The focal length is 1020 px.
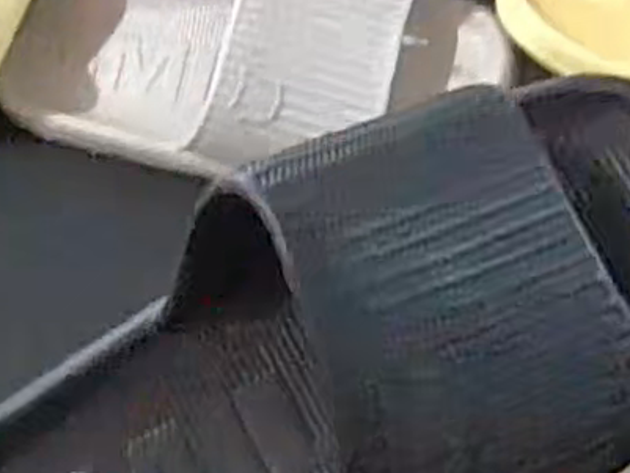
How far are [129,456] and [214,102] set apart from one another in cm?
20.9

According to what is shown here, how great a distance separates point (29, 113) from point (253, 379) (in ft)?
0.908

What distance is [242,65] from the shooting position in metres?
0.456

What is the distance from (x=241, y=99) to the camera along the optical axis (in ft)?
1.497

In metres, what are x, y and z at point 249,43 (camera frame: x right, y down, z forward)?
(-0.030, -0.087, 0.457)

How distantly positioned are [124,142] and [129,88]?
0.030m

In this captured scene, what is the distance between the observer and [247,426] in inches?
11.41

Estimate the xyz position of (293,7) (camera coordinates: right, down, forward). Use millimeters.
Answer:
(-10, -103, 459)

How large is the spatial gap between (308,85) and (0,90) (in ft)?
0.557

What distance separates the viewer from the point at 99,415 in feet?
0.960

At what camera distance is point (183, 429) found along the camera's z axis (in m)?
0.292

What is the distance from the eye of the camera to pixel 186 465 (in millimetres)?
293

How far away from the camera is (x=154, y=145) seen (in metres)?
0.506

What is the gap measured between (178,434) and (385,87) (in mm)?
222

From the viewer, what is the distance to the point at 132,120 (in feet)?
1.681

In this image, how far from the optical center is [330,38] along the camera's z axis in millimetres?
461

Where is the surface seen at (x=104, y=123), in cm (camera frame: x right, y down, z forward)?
(-10.7, -5.7, 51.3)
